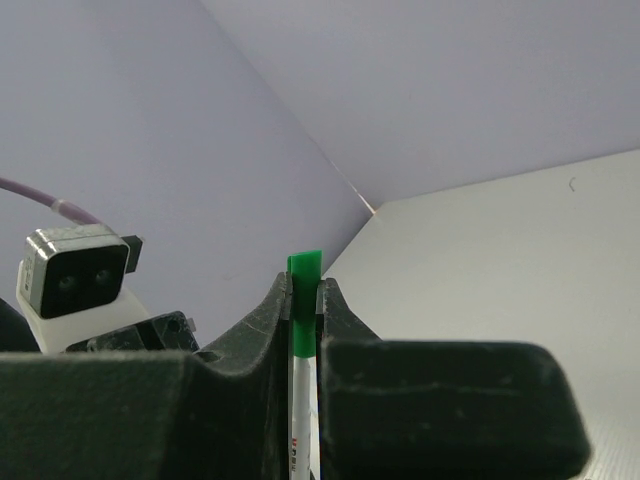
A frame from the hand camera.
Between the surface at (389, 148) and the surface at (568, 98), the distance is 35.9 centimeters.
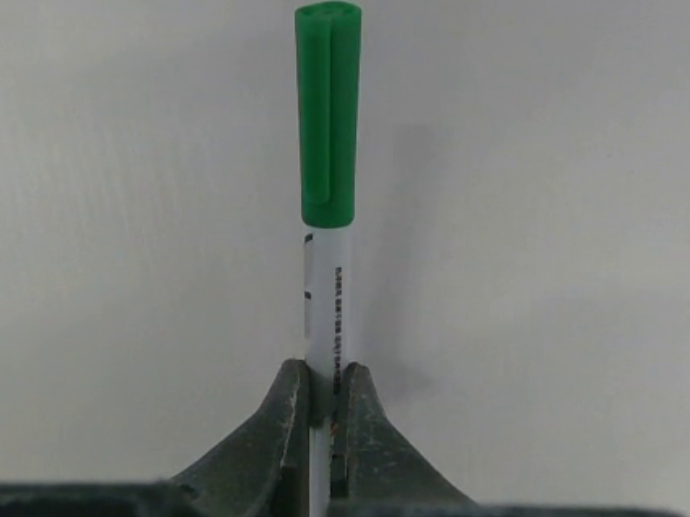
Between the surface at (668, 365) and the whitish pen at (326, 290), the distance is 13.3 centimeters.
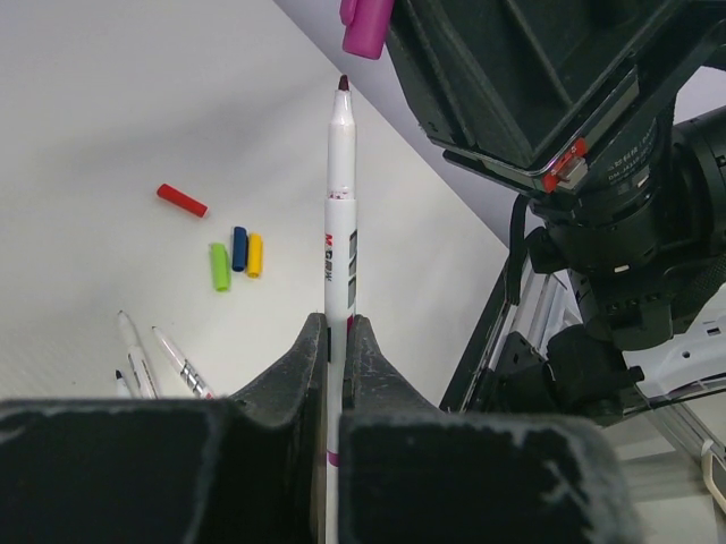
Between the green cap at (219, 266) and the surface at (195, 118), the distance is 17.7 centimeters.
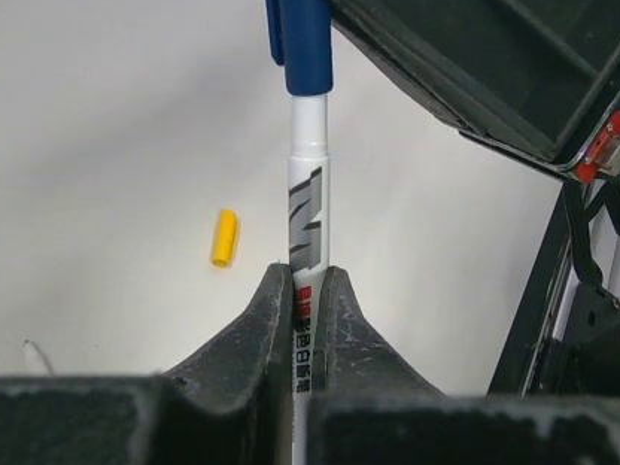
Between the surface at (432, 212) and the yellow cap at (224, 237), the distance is 19.4 centimeters.
